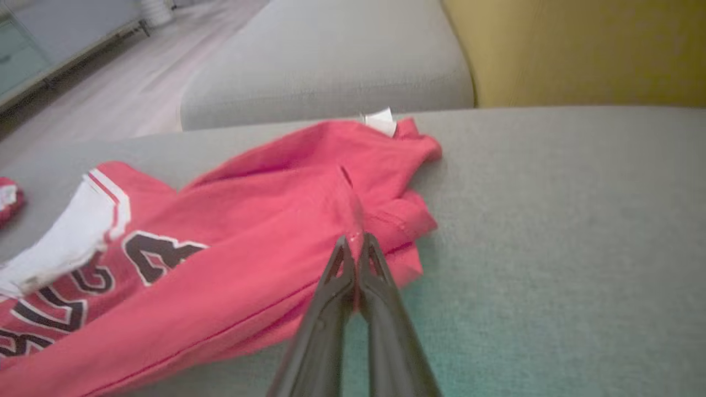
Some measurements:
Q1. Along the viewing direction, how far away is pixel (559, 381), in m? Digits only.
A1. 0.123

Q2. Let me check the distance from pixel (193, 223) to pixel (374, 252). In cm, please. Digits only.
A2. 13.9

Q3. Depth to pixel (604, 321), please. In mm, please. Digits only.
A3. 136

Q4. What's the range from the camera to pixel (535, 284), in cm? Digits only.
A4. 15.2

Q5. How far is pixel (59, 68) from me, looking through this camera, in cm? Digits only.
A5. 169.8

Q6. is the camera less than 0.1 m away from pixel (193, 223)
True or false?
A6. False.

